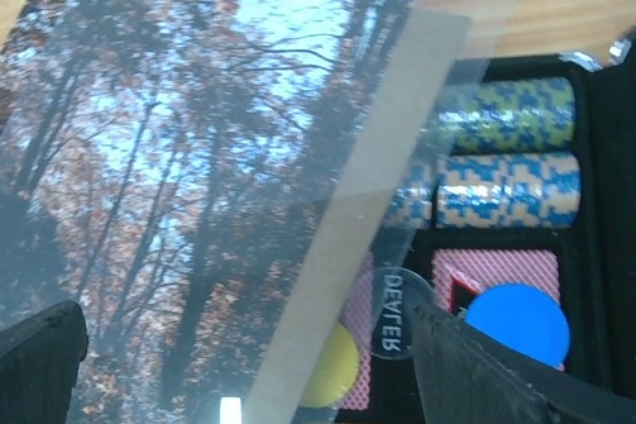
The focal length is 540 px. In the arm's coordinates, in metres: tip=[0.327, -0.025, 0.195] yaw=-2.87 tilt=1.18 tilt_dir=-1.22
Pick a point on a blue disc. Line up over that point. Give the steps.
Blue disc: pixel (513, 313)
Where the gripper would land: (308, 358)
Gap right in the image ~ 0.103 m
Gap up in the image ~ 0.022 m
Image right, in the arm's axes = (cos(yaw), sin(yaw)) = (cos(-2.87), sin(-2.87)) = (-0.963, -0.268)
Image up, in the arm's axes = (-sin(yaw), cos(yaw)) = (0.268, -0.963)
Move = gap right * image right + gap up * image up = 0.103 * (-0.963, -0.268) + 0.022 * (0.268, -0.963) = (-0.093, -0.049) m
Target = tip + move = (0.327, -0.025) + (-0.093, -0.049) = (0.234, -0.074) m
Distance to move = sqrt((-0.093)**2 + (-0.049)**2) = 0.105 m
Already lined up (within 0.02 m)? 0.105 >= 0.02, so no
